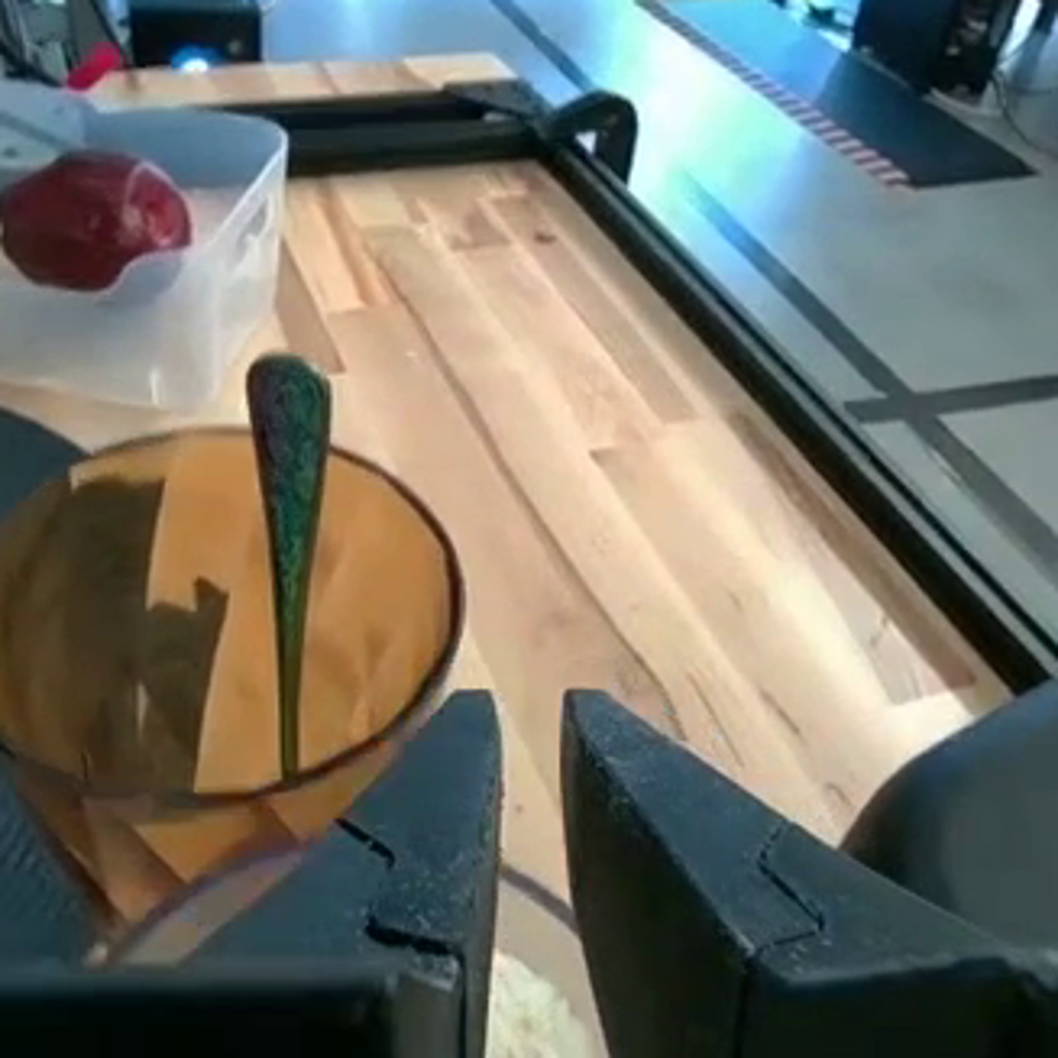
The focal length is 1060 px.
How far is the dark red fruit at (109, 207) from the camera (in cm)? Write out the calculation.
Actual size ≈ 8.3 cm
Opposite edges: (10, 258), (169, 178)
Apparent size = √((169 − 10)² + (258 − 178)²) = 178 px
Distance = focal length × actual size ÷ apparent size = 1060 × 8.3 ÷ 178 = 49.4 cm
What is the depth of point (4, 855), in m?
0.316
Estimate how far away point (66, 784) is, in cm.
16.4
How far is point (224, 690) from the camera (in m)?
0.253
